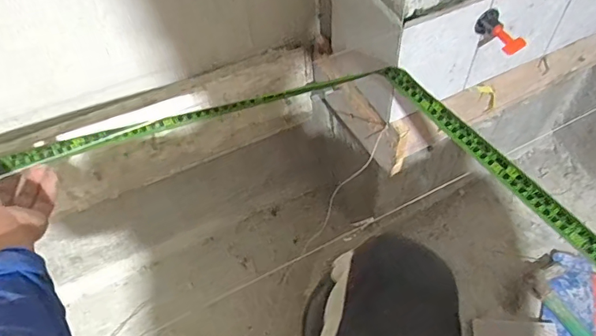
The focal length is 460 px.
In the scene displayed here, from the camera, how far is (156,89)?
0.660 meters

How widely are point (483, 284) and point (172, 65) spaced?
0.685 metres

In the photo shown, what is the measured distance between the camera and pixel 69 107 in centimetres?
63.3

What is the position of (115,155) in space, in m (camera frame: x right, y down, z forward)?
(-0.257, -0.018, 0.692)

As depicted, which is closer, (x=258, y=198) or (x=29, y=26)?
(x=29, y=26)

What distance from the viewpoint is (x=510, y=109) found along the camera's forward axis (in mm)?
788

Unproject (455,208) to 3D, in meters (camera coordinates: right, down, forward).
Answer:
(0.329, 0.083, 0.925)

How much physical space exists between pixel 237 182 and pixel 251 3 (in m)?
0.376

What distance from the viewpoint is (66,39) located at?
1.844 feet

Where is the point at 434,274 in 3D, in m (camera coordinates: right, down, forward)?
(0.117, 0.091, 0.380)

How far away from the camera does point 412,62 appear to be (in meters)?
0.518

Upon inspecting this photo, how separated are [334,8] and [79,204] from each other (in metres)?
0.474

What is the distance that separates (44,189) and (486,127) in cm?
67.5

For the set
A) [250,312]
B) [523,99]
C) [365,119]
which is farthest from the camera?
[250,312]

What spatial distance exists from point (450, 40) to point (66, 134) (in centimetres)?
49.8

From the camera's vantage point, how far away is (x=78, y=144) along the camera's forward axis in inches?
20.80

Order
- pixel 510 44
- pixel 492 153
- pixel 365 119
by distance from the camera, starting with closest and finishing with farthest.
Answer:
pixel 492 153 → pixel 510 44 → pixel 365 119

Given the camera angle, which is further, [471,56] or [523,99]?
[523,99]

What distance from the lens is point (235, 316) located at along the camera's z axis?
0.878m

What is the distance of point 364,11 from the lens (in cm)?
53.4

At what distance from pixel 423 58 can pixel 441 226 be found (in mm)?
488

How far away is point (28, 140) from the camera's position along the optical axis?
0.634 metres

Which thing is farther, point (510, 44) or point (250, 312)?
point (250, 312)
